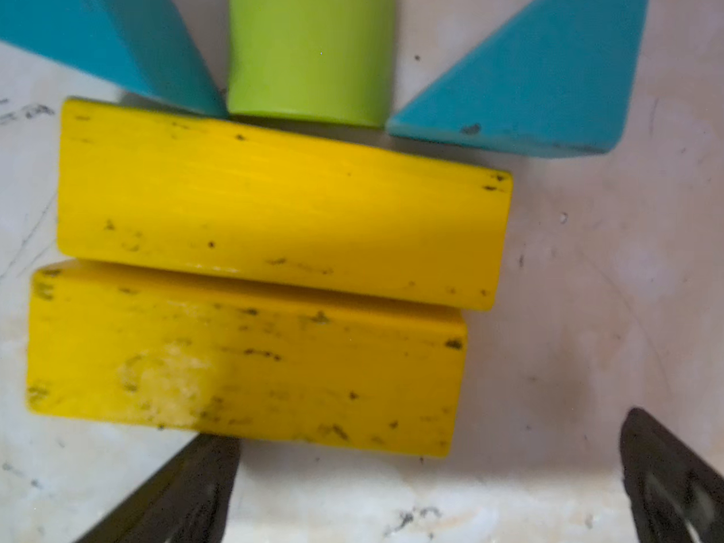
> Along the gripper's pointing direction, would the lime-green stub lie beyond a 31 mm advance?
nope
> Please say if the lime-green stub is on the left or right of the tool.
Looks like left.
